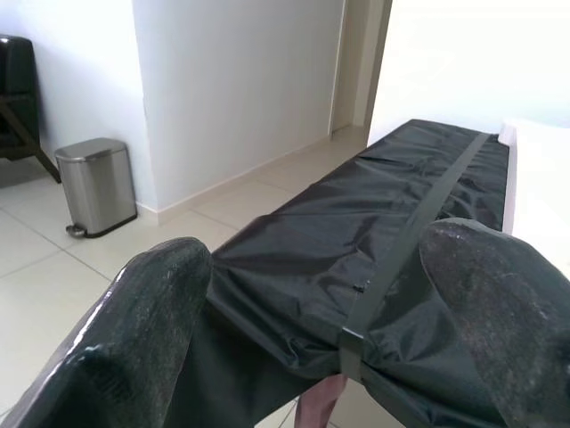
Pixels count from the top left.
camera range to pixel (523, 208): 14 inches
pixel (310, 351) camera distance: 10 inches
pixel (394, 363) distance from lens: 8 inches
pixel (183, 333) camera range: 3 inches
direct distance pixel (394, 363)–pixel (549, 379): 7 inches
